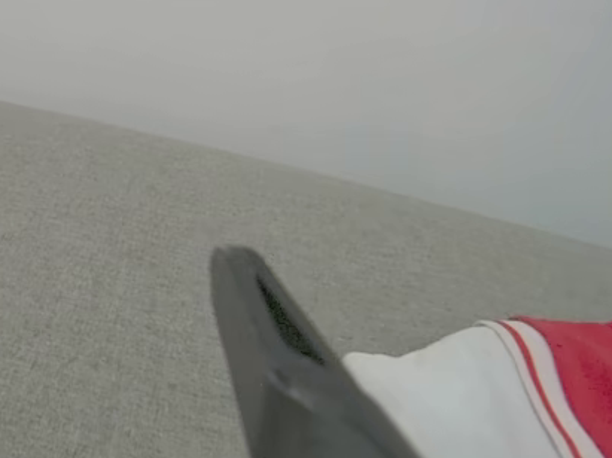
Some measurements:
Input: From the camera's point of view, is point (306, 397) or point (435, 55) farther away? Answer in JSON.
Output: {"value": "point (435, 55)"}
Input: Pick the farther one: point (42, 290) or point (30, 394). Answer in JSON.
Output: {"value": "point (42, 290)"}
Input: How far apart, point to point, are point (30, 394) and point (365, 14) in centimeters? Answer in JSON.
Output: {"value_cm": 41.9}
